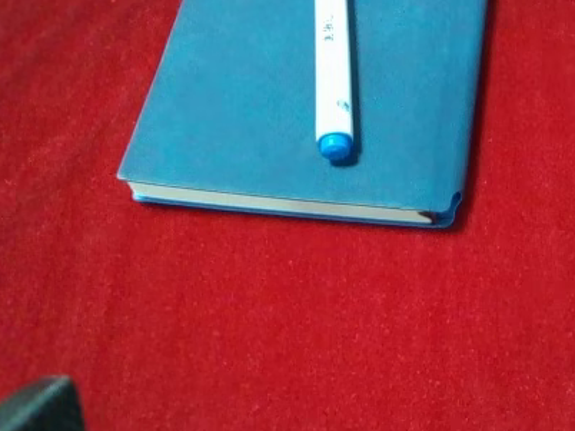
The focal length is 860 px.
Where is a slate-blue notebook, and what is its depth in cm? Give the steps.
Position in the image: (222, 139)
Opposite edges: (172, 32), (478, 61)
Span in the image = √((478 − 172)² + (61 − 32)²) = 307 px
Physical span ≈ 15.0 cm
Distance from the camera = focal length × physical span ÷ span in the image = 860 × 15.0 ÷ 307 = 42.0 cm
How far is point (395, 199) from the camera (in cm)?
37.2
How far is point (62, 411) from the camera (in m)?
0.103
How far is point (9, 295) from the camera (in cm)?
37.2
